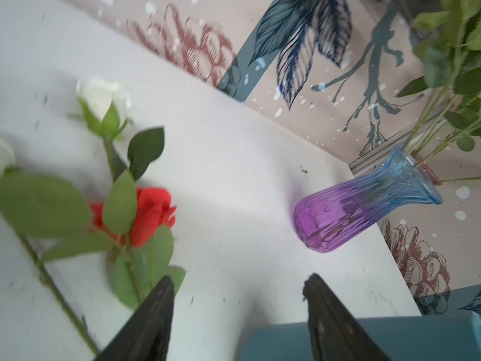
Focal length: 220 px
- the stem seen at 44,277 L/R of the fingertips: left
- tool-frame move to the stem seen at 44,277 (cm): left by 16.3, down by 8.3 and forward by 6.7
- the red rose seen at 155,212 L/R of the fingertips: left
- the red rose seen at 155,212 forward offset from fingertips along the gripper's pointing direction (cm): 12.0
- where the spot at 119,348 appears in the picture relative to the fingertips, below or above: below
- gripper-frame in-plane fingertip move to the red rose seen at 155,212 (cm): left by 8.3 and down by 6.2
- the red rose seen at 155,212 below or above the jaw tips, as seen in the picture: above
